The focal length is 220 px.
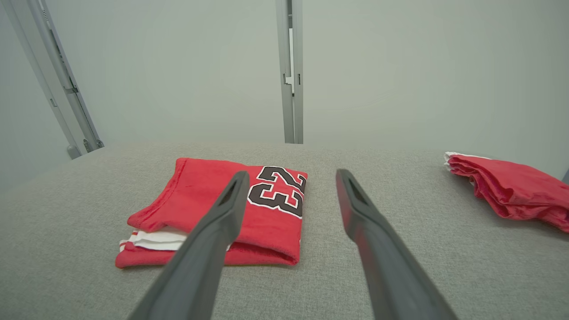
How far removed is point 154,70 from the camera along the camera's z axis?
0.882m

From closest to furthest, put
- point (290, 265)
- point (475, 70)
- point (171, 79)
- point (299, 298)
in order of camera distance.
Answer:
point (299, 298) < point (290, 265) < point (475, 70) < point (171, 79)

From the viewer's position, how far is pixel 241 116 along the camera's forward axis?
2.927 feet

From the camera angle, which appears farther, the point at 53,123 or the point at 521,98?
the point at 53,123

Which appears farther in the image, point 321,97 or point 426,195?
point 321,97

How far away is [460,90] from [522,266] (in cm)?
63.8

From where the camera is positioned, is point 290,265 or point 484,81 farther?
point 484,81

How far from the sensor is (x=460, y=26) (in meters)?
0.602

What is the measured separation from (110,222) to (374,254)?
1.267 feet

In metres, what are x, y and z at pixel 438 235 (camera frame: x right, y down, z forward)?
(0.191, 0.093, 0.264)

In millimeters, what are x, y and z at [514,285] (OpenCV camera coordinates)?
(233, 127, 205)

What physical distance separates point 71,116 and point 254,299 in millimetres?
1310

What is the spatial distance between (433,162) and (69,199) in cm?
68.7

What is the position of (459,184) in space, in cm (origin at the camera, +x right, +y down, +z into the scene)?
(29.1, 4.2, 35.3)

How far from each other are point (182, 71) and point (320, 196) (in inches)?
31.56

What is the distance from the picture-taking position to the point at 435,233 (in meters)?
0.266

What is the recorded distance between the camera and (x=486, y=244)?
24.9 centimetres

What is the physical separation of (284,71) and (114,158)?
1.885 feet

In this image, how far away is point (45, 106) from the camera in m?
0.906

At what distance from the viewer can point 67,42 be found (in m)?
0.898

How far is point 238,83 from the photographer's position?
831 mm

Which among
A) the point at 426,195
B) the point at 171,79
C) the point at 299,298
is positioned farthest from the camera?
the point at 171,79

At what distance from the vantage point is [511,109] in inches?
26.04
